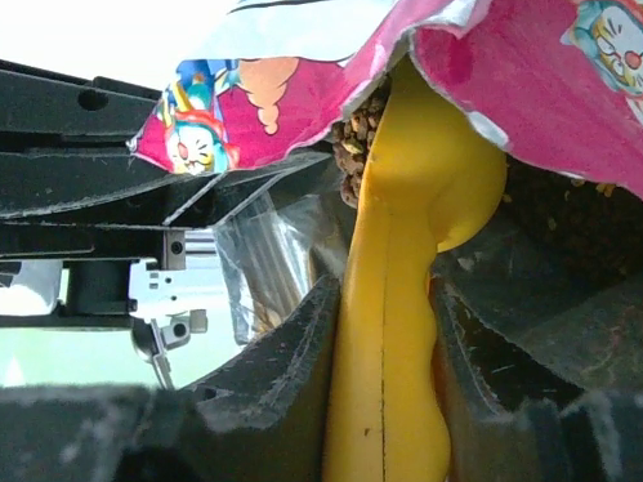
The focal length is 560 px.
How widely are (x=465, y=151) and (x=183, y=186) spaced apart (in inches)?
4.77

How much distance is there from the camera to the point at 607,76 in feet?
0.39

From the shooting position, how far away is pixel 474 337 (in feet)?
0.31

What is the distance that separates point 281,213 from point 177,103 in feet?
0.43

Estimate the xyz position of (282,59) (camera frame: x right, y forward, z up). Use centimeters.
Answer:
(-0.9, 14.0, 4.6)

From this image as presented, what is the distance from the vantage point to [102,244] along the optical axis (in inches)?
9.33

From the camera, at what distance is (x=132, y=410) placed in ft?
0.13

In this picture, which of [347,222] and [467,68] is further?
[347,222]

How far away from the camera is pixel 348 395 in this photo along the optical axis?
10.1 centimetres

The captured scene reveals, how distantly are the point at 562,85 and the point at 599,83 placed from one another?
0.01m

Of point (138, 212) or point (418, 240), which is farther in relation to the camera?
point (138, 212)

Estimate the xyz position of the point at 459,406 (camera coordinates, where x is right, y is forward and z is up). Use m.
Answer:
(0.021, 0.082, -0.025)

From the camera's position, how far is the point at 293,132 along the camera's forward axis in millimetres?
139

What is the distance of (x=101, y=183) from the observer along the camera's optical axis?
0.20 metres

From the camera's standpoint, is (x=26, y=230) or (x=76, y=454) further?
(x=26, y=230)

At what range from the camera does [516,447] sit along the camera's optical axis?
49mm

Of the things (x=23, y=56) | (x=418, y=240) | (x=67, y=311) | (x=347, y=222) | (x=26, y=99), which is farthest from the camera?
(x=23, y=56)

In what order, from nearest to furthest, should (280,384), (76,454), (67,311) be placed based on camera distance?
1. (76,454)
2. (280,384)
3. (67,311)

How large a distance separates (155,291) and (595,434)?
1.835 feet

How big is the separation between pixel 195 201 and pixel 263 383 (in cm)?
17.7

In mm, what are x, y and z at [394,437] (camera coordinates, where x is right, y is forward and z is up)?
(13, 94, -33)

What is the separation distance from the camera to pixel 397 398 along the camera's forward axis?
0.10 metres

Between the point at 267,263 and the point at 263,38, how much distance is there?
0.15 metres
